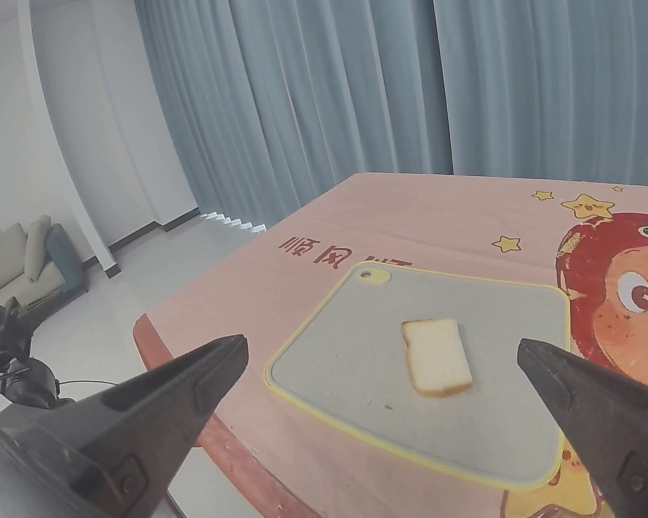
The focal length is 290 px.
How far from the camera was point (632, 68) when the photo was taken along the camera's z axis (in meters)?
0.390

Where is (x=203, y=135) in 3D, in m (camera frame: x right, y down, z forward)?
(-1.073, -1.013, 2.303)

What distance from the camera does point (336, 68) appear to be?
3.659 ft

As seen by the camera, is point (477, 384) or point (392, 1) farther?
point (392, 1)

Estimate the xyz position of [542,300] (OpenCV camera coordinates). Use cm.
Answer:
(20.7, 4.9, 23.2)

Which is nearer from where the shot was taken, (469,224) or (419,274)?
(419,274)

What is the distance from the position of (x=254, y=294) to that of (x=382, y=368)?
21.6 centimetres

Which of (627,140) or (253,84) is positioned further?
(253,84)

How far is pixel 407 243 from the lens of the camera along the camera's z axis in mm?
392

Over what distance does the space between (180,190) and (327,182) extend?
2.319 metres

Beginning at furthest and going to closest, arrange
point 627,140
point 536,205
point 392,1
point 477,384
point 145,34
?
point 145,34 > point 392,1 > point 627,140 > point 536,205 > point 477,384

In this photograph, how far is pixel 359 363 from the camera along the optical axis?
0.259m

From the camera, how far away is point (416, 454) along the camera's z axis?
0.180 meters

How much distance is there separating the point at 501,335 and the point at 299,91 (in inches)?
58.12

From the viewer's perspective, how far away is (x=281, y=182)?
1.859m

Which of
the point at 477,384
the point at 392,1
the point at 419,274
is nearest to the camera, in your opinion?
the point at 477,384

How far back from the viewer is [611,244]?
242mm

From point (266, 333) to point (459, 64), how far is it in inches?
37.97

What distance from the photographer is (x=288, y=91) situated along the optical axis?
4.504 feet

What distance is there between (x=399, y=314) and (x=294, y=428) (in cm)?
14.5

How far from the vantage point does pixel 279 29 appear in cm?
117.6

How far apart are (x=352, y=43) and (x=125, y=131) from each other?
2.742 m

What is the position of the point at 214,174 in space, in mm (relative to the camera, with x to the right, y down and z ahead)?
(-1024, -738, 2544)
